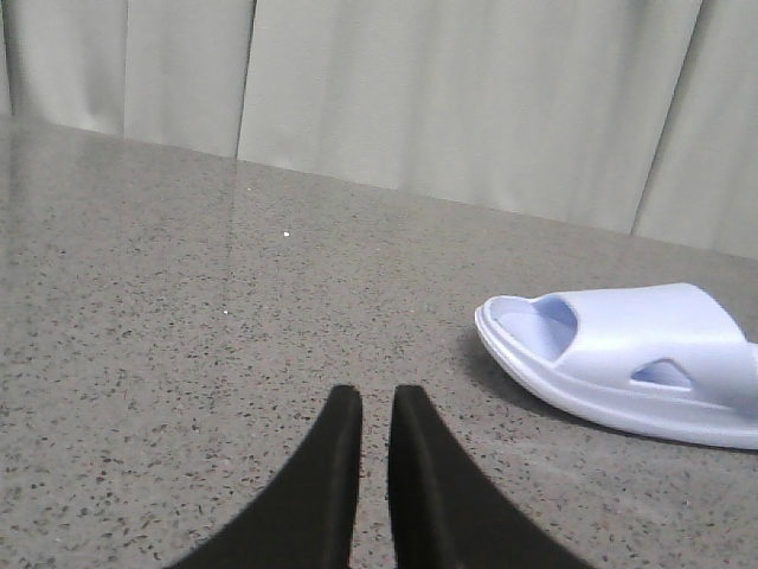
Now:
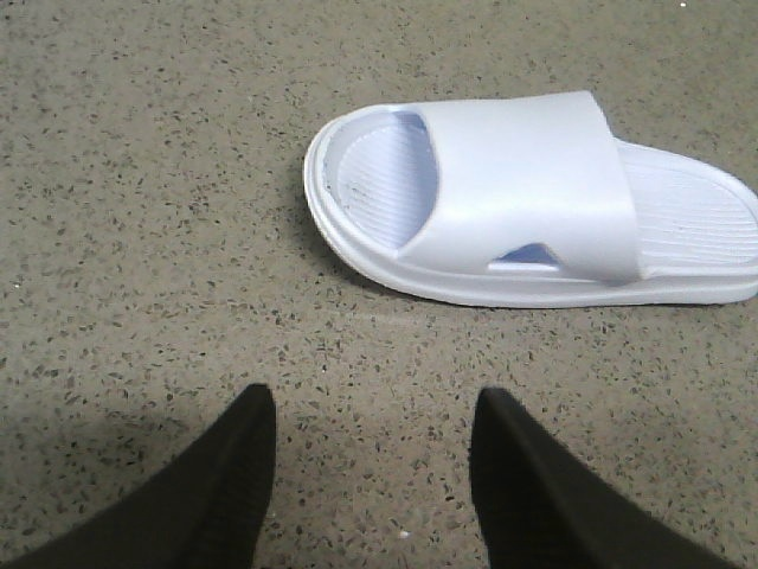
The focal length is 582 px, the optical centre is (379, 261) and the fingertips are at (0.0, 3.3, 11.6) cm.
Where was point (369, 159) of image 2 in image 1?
[519, 324]
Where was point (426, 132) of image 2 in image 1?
[562, 302]
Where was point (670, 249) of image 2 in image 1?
out of view
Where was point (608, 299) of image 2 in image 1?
[748, 438]
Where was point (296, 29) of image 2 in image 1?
[452, 278]
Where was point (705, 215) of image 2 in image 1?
out of view
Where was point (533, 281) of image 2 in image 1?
[673, 403]
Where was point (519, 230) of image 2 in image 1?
[649, 348]
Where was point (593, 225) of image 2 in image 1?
[712, 349]
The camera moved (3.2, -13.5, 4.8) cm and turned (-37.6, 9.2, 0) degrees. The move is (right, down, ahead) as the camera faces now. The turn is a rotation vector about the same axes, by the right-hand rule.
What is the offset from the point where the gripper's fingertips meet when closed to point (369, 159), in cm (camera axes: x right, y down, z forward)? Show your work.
Match in image 1: (519, 324)
Lens distortion: small
Without the rotation = (519, 324) rotated by (37.6, -9.2, 0) degrees = (434, -91)
Shift in y = -91 - 159 = -250 px
Pixels from centre = -91 - 261 = -352 px
Depth = (focal length × move down - pixels from centre × move ahead) / shift = (582 × (-13.5) - (-352) × 4.8) / (-250) = (-7857 - (-1689.6)) / (-250) = -6167.4 / (-250) = 24.7 cm
Right of the camera = (x - centre x) × depth / focal length = (369 - 379) × 24.7 / 582 = -0.4 cm
Down from the camera = (y - centre y) × depth / focal length = (159 - 261) × 24.7 / 582 = -4.3 cm
Offset = (right, down, depth) - fingertips = (-0.4, -4.3, 24.7) - (0.0, 3.3, 11.6) = (-0.4, -7.6, 13.1) cm
Between the fingers? no
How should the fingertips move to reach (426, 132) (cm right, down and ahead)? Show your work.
Match in image 1: (562, 302)
Lens distortion: small
Without the rotation = (562, 302) rotated by (37.6, -9.2, 0) degrees = (485, -119)
Shift in y = -119 - 132 = -251 px
Pixels from centre = -119 - 261 = -380 px
Depth = (focal length × move down - pixels from centre × move ahead) / shift = (582 × (-13.5) - (-380) × 4.8) / (-251) = (-7857 - (-1824)) / (-251) = -6033 / (-251) = 24.0 cm
Right of the camera = (x - centre x) × depth / focal length = (426 - 379) × 24.0 / 582 = 1.9 cm
Down from the camera = (y - centre y) × depth / focal length = (132 - 261) × 24.0 / 582 = -5.3 cm
Offset = (right, down, depth) - fingertips = (1.9, -5.3, 24.0) - (0.0, 3.3, 11.6) = (1.9, -8.6, 12.4) cm
Between the fingers? no
